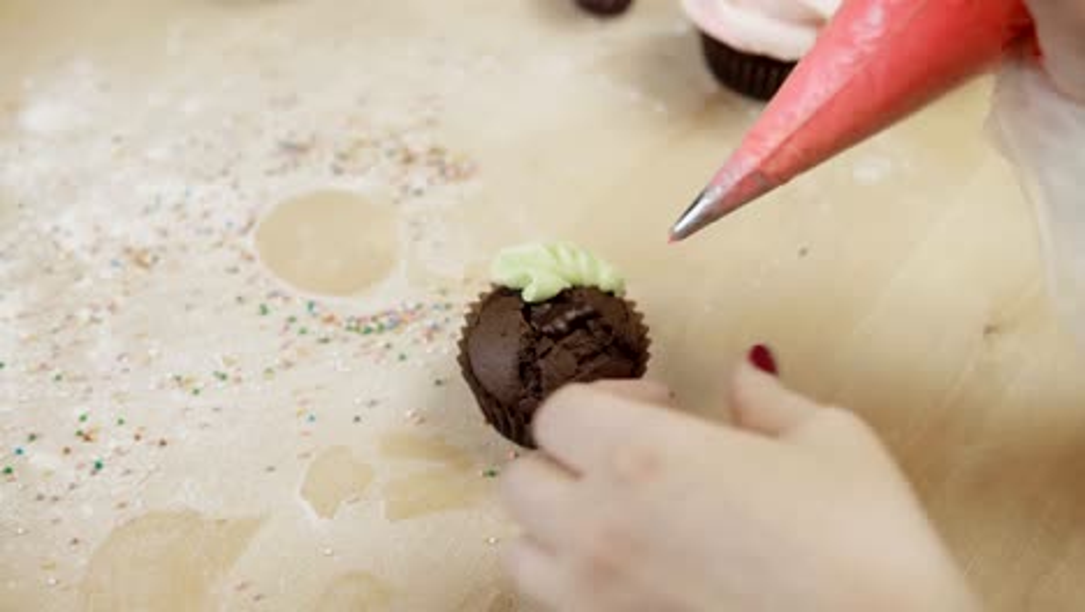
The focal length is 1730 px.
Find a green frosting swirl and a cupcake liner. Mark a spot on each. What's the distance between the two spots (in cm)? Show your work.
Green frosting swirl: at (552, 270), depth ≈ 49.7 cm
Cupcake liner: at (527, 409), depth ≈ 48.9 cm
Offset in the image plane ≈ 4.0 cm
Depth offset = 49.7 - 48.9 = 0.8 cm
Distance = sqrt(offset in the image plane^2 + depth offset^2) = sqrt(4.0^2 + 0.8^2) = 4.1 cm
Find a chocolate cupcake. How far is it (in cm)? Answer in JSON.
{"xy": [548, 332], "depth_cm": 48.8}
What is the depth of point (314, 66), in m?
0.630
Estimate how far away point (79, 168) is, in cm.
58.9
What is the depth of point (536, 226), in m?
0.571
